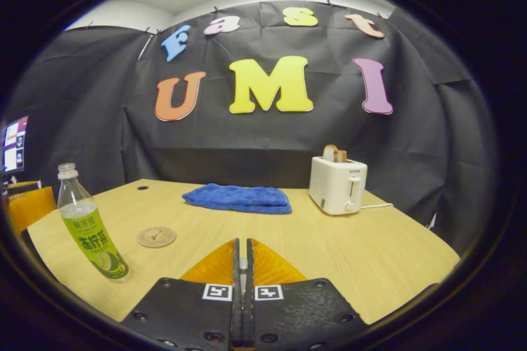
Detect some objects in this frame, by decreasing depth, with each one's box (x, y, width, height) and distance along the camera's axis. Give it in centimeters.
1. colorful letter cutout: [155, 71, 51, 50], 76.8 cm
2. colorful letter cutout: [229, 56, 84, 58], 58.5 cm
3. blue towel: [182, 184, 110, 30], 55.1 cm
4. white toaster: [309, 156, 58, 59], 39.4 cm
5. round wooden coaster: [137, 227, 39, 21], 30.1 cm

